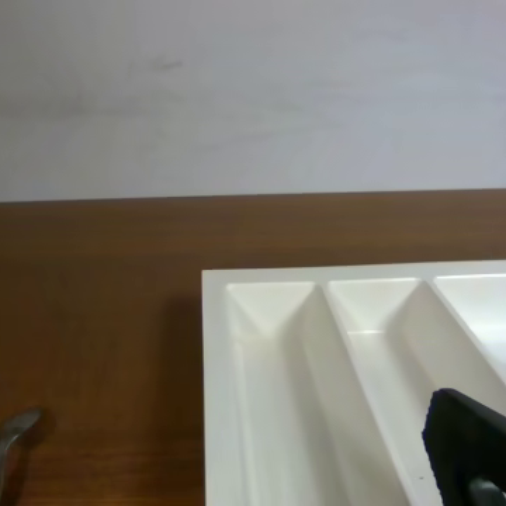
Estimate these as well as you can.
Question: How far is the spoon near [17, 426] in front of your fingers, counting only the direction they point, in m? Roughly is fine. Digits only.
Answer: 0.14

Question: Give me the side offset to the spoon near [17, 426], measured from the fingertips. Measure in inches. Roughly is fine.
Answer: left: 5

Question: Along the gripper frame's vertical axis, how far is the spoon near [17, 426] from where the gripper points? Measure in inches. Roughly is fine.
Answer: down: 6

